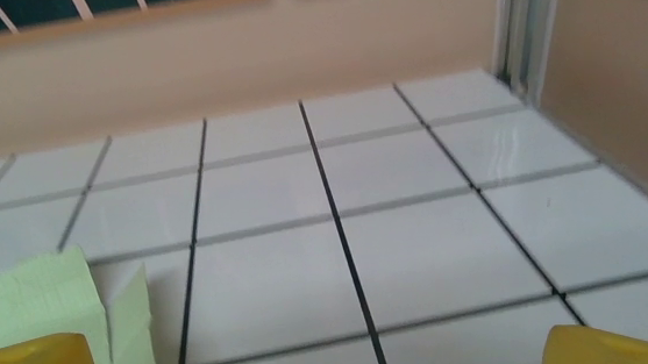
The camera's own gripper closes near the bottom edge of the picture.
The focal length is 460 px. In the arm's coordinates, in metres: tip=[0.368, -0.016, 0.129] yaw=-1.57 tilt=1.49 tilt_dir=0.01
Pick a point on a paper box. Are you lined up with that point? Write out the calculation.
Paper box: at (38, 308)
Spot straight below the gripper: below the image
Error right in the image: about -0.177 m
Error up in the image: about 0.130 m
Image right, in the arm's axes = (cos(yaw), sin(yaw)) = (cos(-1.57), sin(-1.57)) = (0.001, -1.000)
Image up, in the arm's axes = (-sin(yaw), cos(yaw)) = (1.000, 0.001)
Move = error right * image right + error up * image up = -0.177 * (0.001, -1.000) + 0.130 * (1.000, 0.001) = (0.130, 0.177) m
Goal = tip + move = (0.368, -0.016) + (0.130, 0.177) = (0.498, 0.161) m
Length of the move = sqrt(0.130^2 + 0.177^2) = 0.220 m
Lined up (within 0.02 m)? 0.220 >= 0.02, so no
